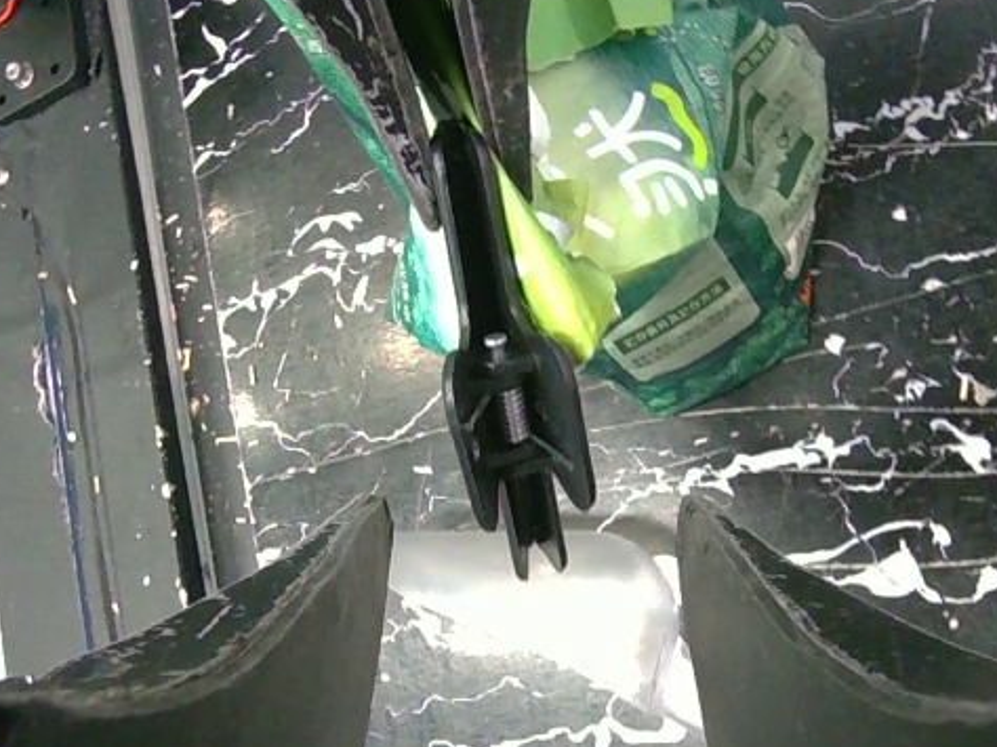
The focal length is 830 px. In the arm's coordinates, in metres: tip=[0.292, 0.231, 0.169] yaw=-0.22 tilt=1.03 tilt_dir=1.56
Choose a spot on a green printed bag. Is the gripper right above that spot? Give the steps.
Green printed bag: pixel (705, 154)
Going straight down, the gripper lands at: (691, 518)
Offset right in the image: about 0.026 m
Offset up in the image: about 0.085 m
Image right, in the arm's axes = (cos(yaw), sin(yaw)) = (cos(-0.22), sin(-0.22)) = (0.976, -0.218)
Image up, in the arm's axes = (-sin(yaw), cos(yaw)) = (0.218, 0.976)
Move = offset right * image right + offset up * image up = 0.026 * (0.976, -0.218) + 0.085 * (0.218, 0.976) = (0.044, 0.077) m
Goal = tip + move = (0.292, 0.231) + (0.044, 0.077) = (0.336, 0.308) m
Length of the move = sqrt(0.044^2 + 0.077^2) = 0.089 m
Lined up (within 0.02 m)? 0.089 >= 0.02, so no
